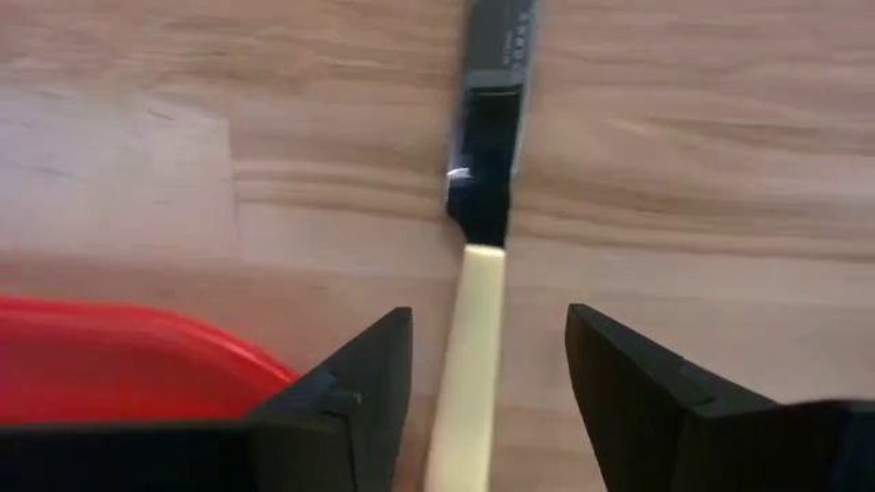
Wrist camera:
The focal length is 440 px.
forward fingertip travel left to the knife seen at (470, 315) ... 1 cm
